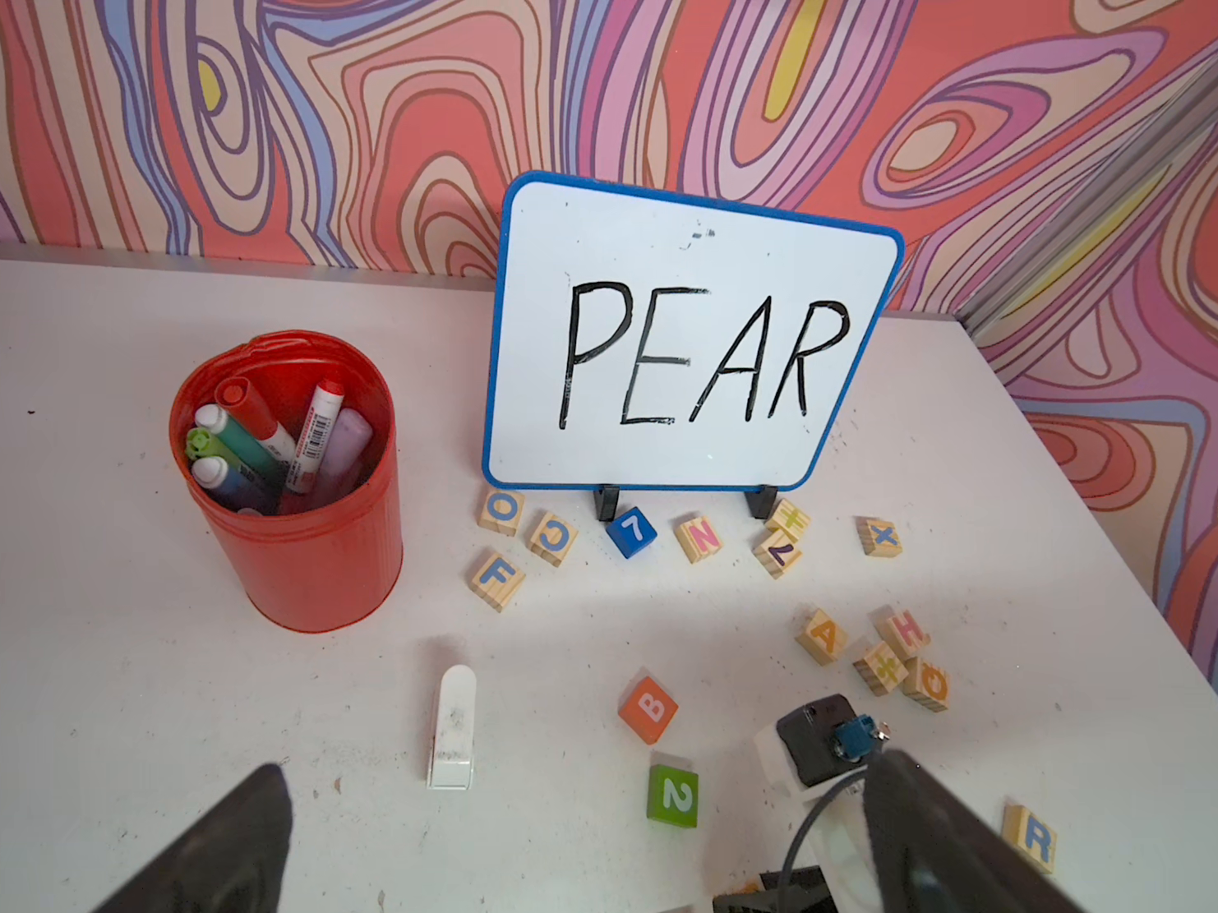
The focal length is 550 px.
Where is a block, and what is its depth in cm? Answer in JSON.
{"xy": [1032, 836], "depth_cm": 40.1}
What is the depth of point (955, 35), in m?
0.50
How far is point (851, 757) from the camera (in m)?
0.26
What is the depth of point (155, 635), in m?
0.34
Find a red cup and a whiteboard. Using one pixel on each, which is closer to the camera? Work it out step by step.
Red cup: at (315, 563), depth ~ 28.0 cm
Whiteboard: at (648, 285), depth ~ 38.0 cm
Comparison: 28.0 < 38.0
Closer to the camera: red cup
